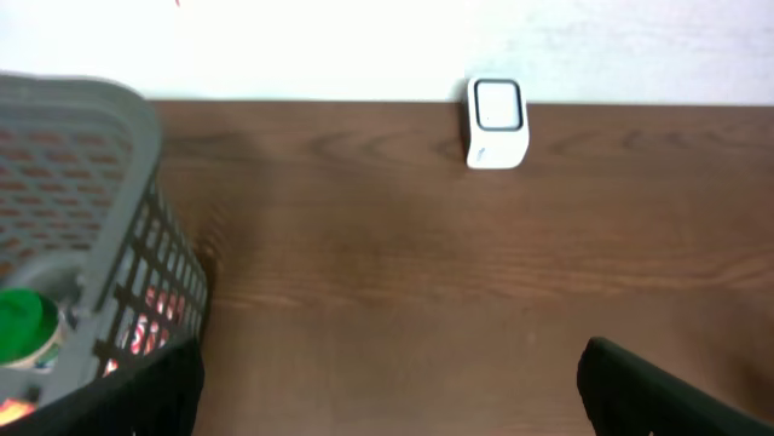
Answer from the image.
I need the approach-axis distance from the fingertips to the green cap. (Unit: cm) 21
Relative to the hand, does the green cap fall on the left or right? left
